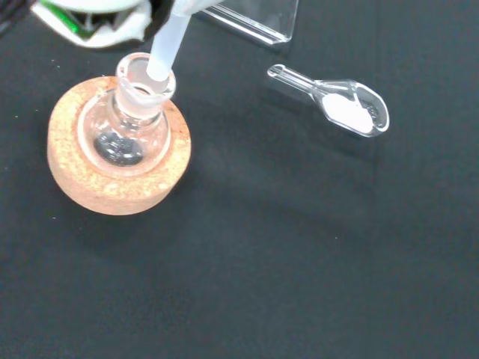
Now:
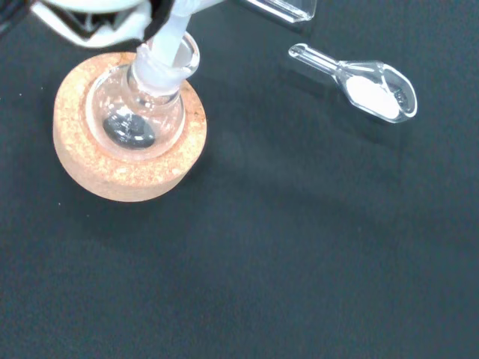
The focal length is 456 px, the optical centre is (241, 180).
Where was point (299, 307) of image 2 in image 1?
[279, 311]
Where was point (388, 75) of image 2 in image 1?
[361, 92]
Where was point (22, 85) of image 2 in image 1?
[17, 108]
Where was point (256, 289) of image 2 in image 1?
[239, 295]
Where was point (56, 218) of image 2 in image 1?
[50, 231]
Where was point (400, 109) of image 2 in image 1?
[373, 124]
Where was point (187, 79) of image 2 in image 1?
[172, 100]
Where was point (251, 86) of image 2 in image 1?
[232, 105]
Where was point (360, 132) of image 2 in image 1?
[336, 146]
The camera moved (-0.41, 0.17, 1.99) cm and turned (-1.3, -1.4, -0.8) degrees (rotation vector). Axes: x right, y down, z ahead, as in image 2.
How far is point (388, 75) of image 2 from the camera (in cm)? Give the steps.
Same point in image 1: (361, 92)
Lens distortion: small
With the camera's turn undone = (361, 92) rotated by (1.3, 1.4, 0.8) degrees = (375, 82)
Shift in x = 375 − 388 = -13 px
Pixels from centre = 375 − 241 = 134 px
Depth = (focal length × move right − pixels from centre × move ahead) ÷ shift = (456 × (-0.41) − 134 × 1.99) ÷ (-13) = (-186.96 − 266.66) ÷ (-13) = -453.62 ÷ (-13) = 34.9 cm
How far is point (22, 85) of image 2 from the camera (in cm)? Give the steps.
Same point in image 1: (17, 108)
Lens distortion: small
With the camera's turn undone = (17, 108) rotated by (1.3, 1.4, 0.8) degrees = (31, 95)
Shift in y = 95 − 85 = 10 px
Pixels from centre = 95 − 180 = -85 px
Depth = (focal length × move down − pixels from centre × move ahead) ÷ shift = (456 × 0.17 − (-85) × 1.99) ÷ 10 = (77.52 − (-169.15)) ÷ 10 = 246.67 ÷ 10 = 24.7 cm
